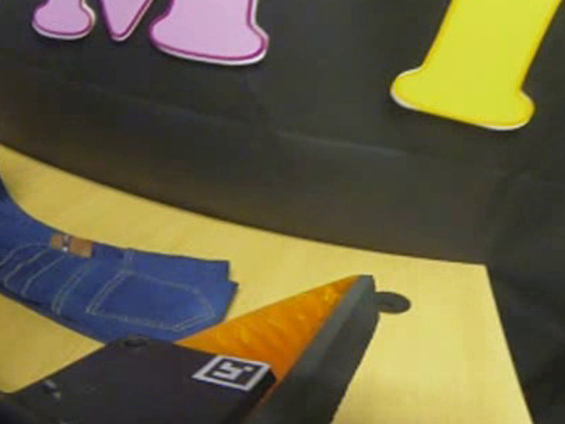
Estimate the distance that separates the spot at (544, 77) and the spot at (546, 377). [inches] It comes to 24.6 inches.
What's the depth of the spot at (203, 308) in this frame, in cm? Estimated at 48.8 centimeters.
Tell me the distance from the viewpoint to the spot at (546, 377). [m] Approximately 0.665 meters.
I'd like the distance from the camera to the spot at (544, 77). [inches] Looks like 14.7 inches.
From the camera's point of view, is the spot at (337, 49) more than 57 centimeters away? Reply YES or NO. NO
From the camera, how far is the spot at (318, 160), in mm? Maybe 527 millimeters.
